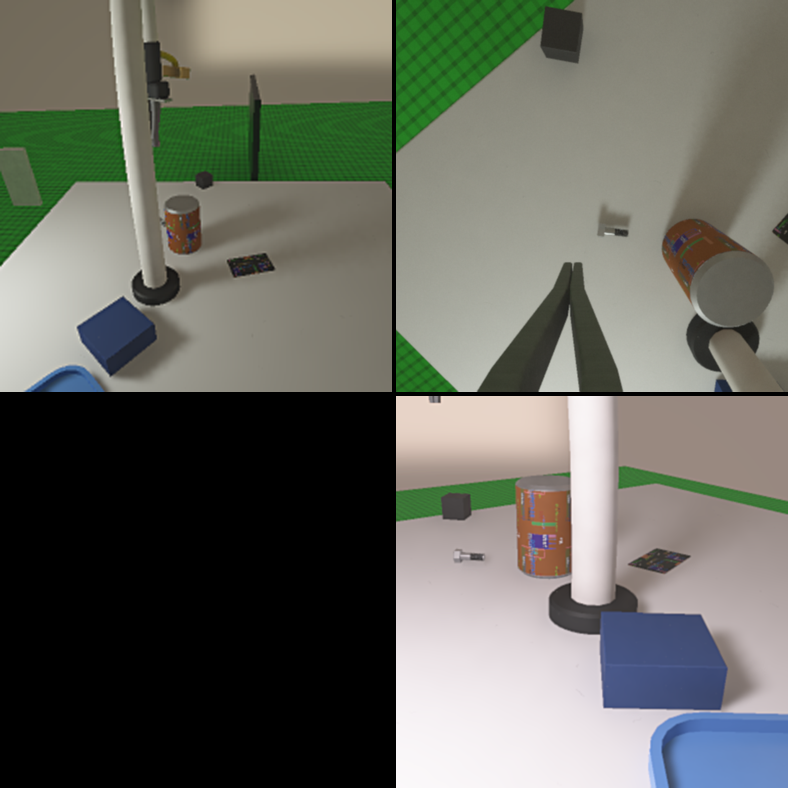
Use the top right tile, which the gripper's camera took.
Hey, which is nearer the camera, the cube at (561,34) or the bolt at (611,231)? The cube
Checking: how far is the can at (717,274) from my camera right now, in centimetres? 22.9cm
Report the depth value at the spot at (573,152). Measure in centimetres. 31.9cm
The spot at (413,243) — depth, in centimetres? 34.2cm
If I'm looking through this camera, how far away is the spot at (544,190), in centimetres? 32.8cm
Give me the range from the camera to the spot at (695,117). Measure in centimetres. 31.1cm
